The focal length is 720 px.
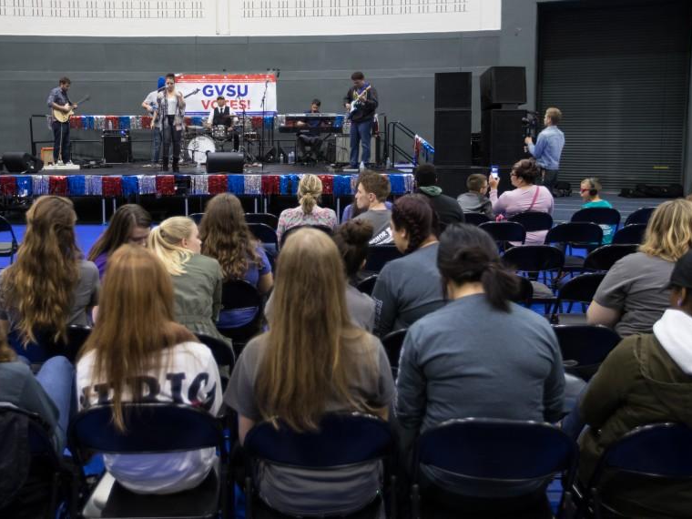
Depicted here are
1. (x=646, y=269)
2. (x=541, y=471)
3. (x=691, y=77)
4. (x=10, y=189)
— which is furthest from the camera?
(x=691, y=77)

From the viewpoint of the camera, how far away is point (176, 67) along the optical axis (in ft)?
54.6

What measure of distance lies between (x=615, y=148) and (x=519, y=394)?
15.6m

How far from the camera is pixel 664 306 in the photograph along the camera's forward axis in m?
3.35

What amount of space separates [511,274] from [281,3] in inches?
618

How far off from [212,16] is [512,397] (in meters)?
16.1

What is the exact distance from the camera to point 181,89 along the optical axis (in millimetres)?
15916

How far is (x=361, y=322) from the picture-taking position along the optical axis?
2926mm

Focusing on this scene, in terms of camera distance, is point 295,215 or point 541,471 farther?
point 295,215

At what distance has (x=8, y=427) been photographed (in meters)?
1.98

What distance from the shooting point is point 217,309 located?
353cm

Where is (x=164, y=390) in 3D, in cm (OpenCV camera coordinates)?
(-56, 40, 220)

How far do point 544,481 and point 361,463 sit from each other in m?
0.55

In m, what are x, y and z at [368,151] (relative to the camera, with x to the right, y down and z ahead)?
(0.36, -1.78, 11.89)

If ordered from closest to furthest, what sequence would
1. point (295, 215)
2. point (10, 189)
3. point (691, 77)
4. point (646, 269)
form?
point (646, 269) < point (295, 215) < point (10, 189) < point (691, 77)

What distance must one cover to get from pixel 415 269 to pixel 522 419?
112 centimetres

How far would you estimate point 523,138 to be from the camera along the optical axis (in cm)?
1149

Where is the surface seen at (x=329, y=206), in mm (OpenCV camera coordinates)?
(-286, -895, 12073)

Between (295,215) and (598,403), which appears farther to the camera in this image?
(295,215)

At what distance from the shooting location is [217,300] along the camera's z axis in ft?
11.5

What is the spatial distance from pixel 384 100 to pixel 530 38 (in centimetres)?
343

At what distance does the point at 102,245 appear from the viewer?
3943mm
